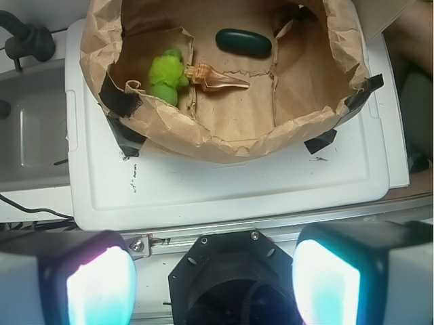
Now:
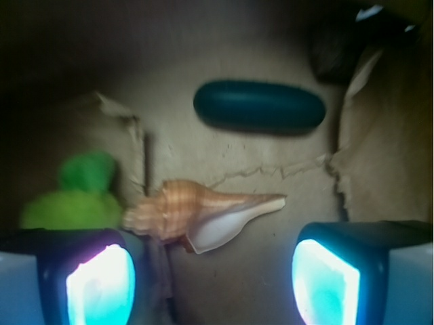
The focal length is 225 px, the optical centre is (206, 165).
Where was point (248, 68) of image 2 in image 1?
[242, 28]
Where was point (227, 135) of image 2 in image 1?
[228, 55]
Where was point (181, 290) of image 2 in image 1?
[197, 113]
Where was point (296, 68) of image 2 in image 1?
[265, 30]
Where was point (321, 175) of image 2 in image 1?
[267, 78]
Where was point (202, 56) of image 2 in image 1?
[222, 20]
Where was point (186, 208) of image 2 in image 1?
[206, 68]
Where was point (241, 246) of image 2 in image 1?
[225, 100]
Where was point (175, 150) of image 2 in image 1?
[205, 58]
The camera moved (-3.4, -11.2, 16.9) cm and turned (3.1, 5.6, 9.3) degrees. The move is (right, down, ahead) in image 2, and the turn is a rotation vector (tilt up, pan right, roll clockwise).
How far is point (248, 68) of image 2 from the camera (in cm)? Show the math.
In image 1: (242, 28)
Lens distortion: too large to triangulate
Estimated depth ≈ 13.2 cm
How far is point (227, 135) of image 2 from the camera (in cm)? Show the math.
In image 1: (228, 55)
Lens distortion: small
Corrected for the turn = (228, 55) rotated by (-3.1, -5.6, -9.3) degrees = (189, 69)
Disparity in y = 69 - 135 = -66 px
Pixels from centre = 69 - 165 = -96 px
Depth = (focal length * move down - pixels from centre * move ahead) / disparity = (225 * (-11.2) - (-96) * 16.9) / (-66) = (-2520 - (-1622.4)) / (-66) = -897.6 / (-66) = 13.6 cm
